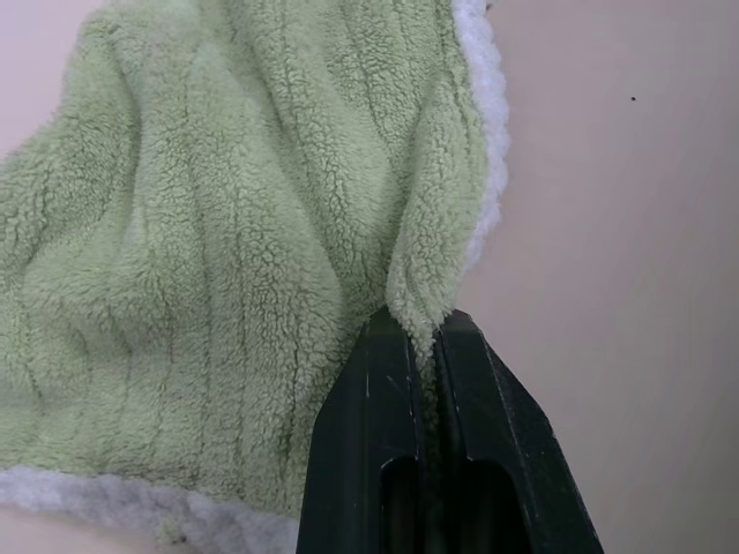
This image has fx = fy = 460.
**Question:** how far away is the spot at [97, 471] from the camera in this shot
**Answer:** 3.3 inches

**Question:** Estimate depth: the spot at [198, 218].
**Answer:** 3.7 inches

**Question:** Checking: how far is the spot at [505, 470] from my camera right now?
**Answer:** 2.3 inches

